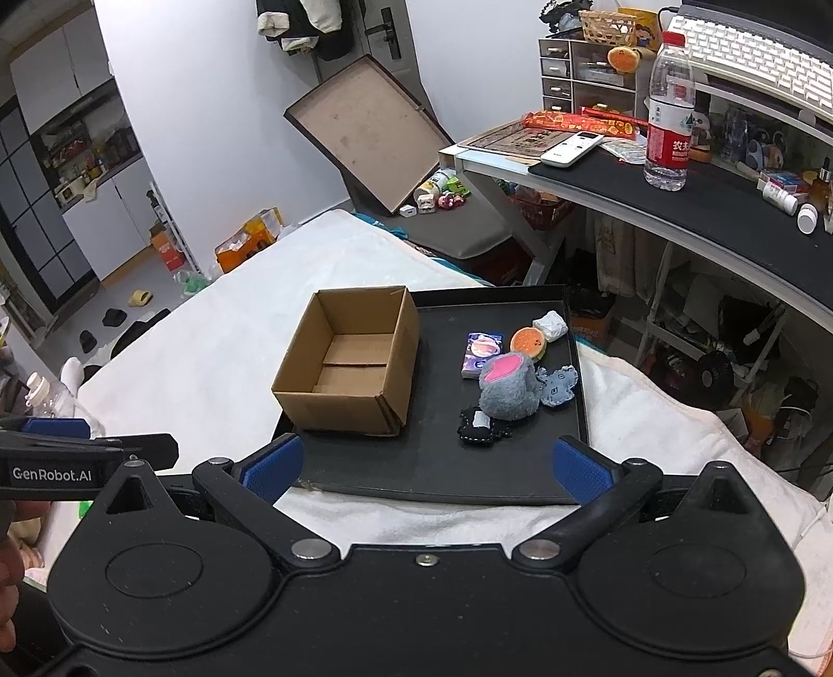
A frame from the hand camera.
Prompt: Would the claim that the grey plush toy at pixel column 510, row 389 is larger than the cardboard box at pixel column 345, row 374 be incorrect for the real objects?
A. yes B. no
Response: A

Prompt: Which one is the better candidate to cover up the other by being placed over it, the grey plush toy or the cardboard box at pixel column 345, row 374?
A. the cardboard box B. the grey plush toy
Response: A

